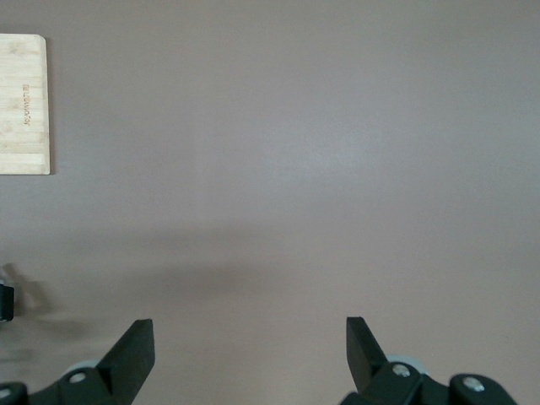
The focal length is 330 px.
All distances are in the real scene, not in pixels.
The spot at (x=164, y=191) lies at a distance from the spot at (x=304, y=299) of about 13 inches.
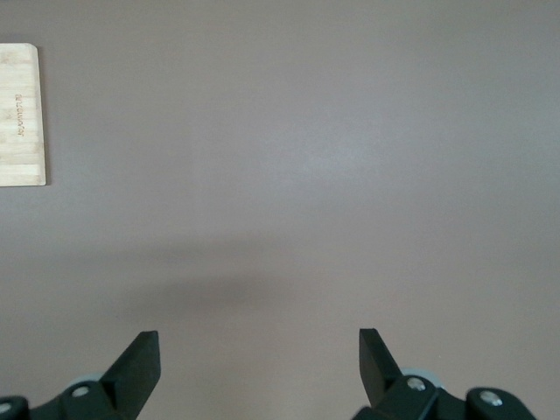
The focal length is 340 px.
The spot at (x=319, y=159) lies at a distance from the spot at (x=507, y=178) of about 14 inches.
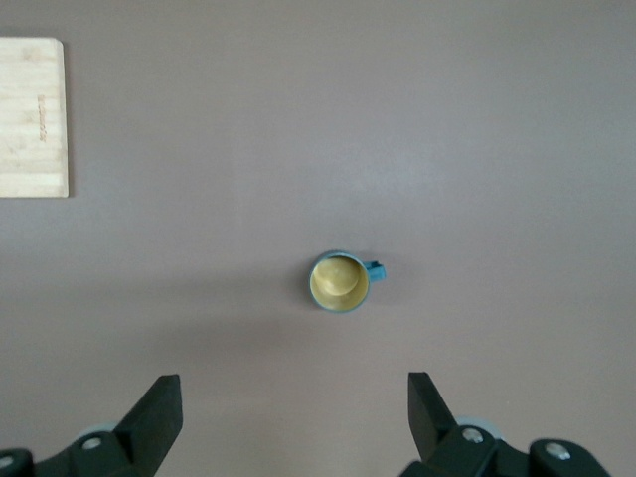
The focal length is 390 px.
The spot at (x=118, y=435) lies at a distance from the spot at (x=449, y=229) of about 22 inches.
